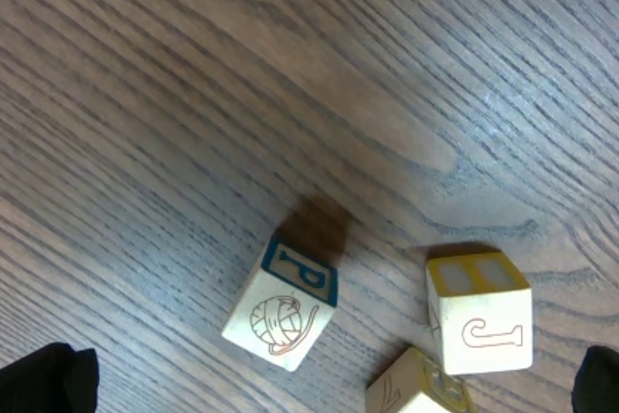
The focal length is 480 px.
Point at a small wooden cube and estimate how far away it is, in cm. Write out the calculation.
Location: (287, 303)
Edge pixels: (260, 356), (309, 258)
Size in the image = √((309 - 260)² + (356 - 258)²) = 110 px
Actual size ≈ 3.9 cm
Distance from the camera = focal length × actual size / size in the image = 480 × 3.9 / 110 = 17.0 cm
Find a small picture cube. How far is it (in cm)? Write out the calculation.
Location: (478, 285)
Edge pixels: (476, 254), (486, 372)
Size in the image = √((486 - 476)² + (372 - 254)²) = 118 px
Actual size ≈ 4.2 cm
Distance from the camera = focal length × actual size / size in the image = 480 × 4.2 / 118 = 17.1 cm
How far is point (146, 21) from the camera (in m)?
0.166
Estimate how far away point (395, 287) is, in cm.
19.1
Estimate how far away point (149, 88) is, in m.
0.173
